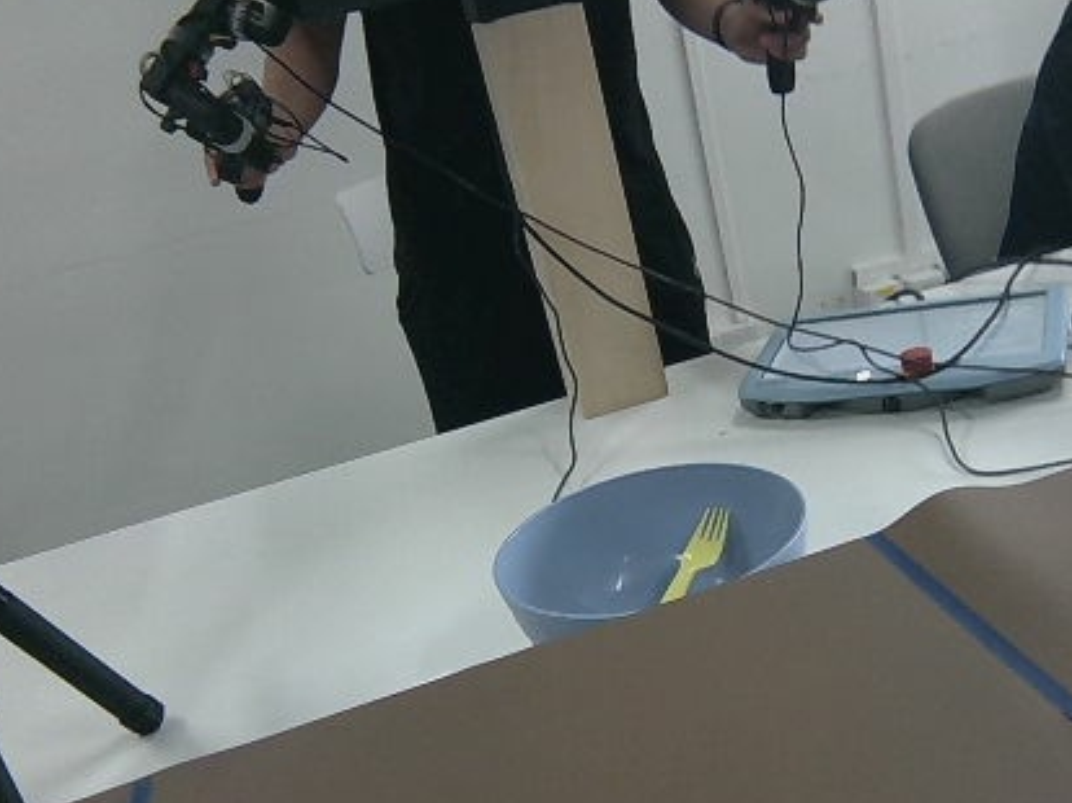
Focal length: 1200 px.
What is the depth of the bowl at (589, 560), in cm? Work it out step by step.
Physical size ≈ 19.6 cm
Opposite edges: (497, 588), (796, 488)
Size in the image = sqrt((796 - 497)^2 + (588 - 488)^2) = 315 px
Depth = focal length * physical size / size in the image = 1200 * 19.6 / 315 = 74.7 cm
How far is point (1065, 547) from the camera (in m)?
0.608
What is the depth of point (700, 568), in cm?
78.3
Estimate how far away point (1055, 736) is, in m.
0.480
